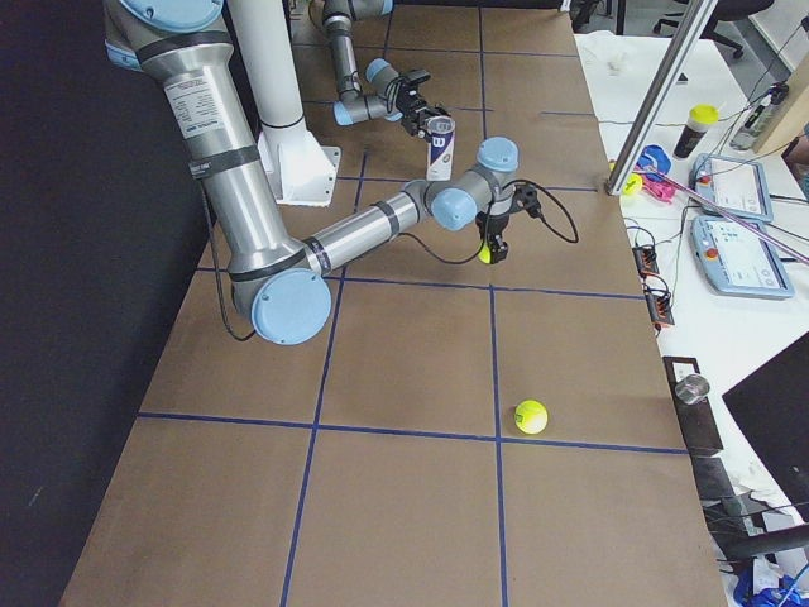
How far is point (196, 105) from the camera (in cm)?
57.7
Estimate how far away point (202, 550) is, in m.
0.888
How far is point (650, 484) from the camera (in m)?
0.955
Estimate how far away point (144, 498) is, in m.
0.939
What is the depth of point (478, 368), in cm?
110.6
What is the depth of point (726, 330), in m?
1.287
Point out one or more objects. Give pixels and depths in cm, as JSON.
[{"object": "aluminium frame post", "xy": [693, 23], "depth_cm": 102.1}, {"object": "metal cup", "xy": [689, 390], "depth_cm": 108.0}, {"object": "dark bottle yellow lid", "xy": [702, 115], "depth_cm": 156.2}, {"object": "blue cloth", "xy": [654, 161], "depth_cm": 167.6}, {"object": "spare tennis balls on desk", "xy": [635, 183], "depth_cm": 155.0}, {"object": "black computer monitor", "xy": [771, 407], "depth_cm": 88.4}]
